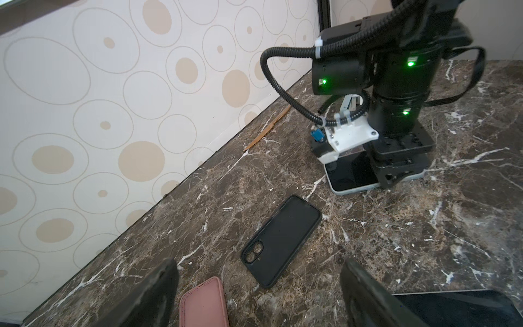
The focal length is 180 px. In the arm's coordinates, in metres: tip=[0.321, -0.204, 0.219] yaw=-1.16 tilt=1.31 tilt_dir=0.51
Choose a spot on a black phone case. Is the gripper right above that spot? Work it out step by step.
Black phone case: pixel (284, 234)
Going straight down, the gripper lands: below the picture
Offset right in the picture ≈ -0.027 m
Offset up in the picture ≈ 0.121 m
Picture right, in the arm's axes = (cos(yaw), sin(yaw)) = (cos(-1.16), sin(-1.16)) = (0.399, -0.917)
Picture up, in the arm's axes = (-sin(yaw), cos(yaw)) = (0.917, 0.399)
Move = offset right · picture right + offset up · picture up = -0.027 · (0.399, -0.917) + 0.121 · (0.917, 0.399) = (0.100, 0.073) m
Target = tip + move = (0.321, -0.204) + (0.100, 0.073) = (0.421, -0.131) m
Length of the move = √(0.100² + 0.073²) = 0.124 m
Lined up (within 0.02 m)? 0.124 ≥ 0.02, so no
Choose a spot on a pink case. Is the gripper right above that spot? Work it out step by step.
Pink case: pixel (202, 303)
Going straight down, the gripper lands: below the picture
Offset right in the picture ≈ -0.172 m
Offset up in the picture ≈ 0.039 m
Picture right, in the arm's axes = (cos(yaw), sin(yaw)) = (cos(-1.16), sin(-1.16)) = (0.399, -0.917)
Picture up, in the arm's axes = (-sin(yaw), cos(yaw)) = (0.917, 0.399)
Move = offset right · picture right + offset up · picture up = -0.172 · (0.399, -0.917) + 0.039 · (0.917, 0.399) = (-0.033, 0.173) m
Target = tip + move = (0.321, -0.204) + (-0.033, 0.173) = (0.288, -0.031) m
Length of the move = √((-0.033)² + 0.173²) = 0.176 m
Lined up (within 0.02 m)? 0.176 ≥ 0.02, so no
